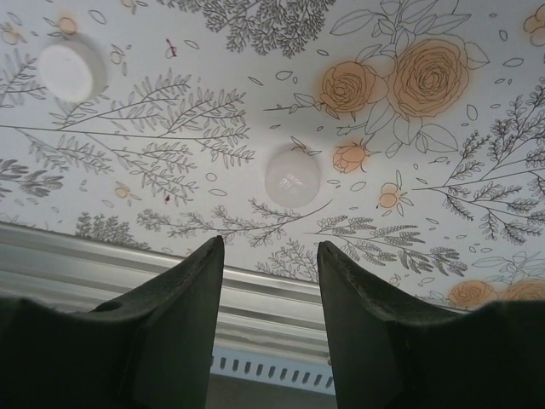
How far must the end effector move forward until its tips are level with the white cap @ [72, 72]? Roughly is fine.
Answer:
That'd be 0.08 meters.
Is the gripper pointing at the white cap @ [72, 72] tightly enough, meaning within 0.045 meters?
Answer:
no
